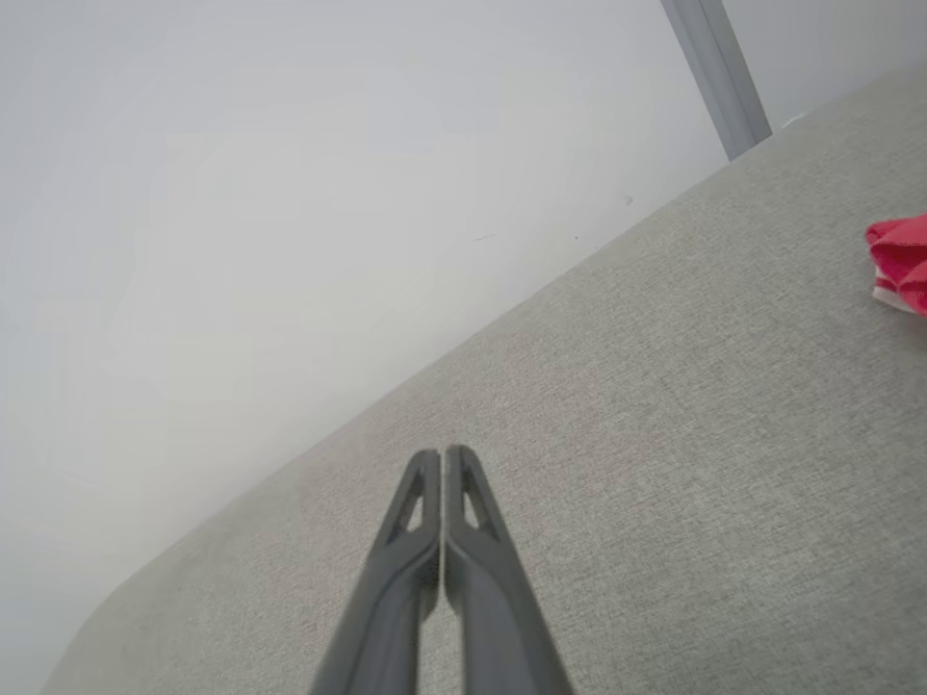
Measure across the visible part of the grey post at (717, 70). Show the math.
True size ≈ 4.9 cm
Endpoints: (695, 80), (744, 59)
Apparent size = √((744 - 695)² + (80 - 59)²) = 53 px
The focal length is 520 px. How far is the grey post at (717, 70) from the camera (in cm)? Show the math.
Depth = focal length · true size / apparent size = 520 · 4.9 / 53 = 48.1 cm
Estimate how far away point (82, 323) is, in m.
0.50
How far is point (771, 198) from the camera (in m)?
0.31
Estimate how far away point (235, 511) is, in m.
0.50
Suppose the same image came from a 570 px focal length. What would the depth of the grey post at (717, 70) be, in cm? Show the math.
Depth = focal length · true size / apparent size = 570 · 4.9 / 53 = 52.7 cm
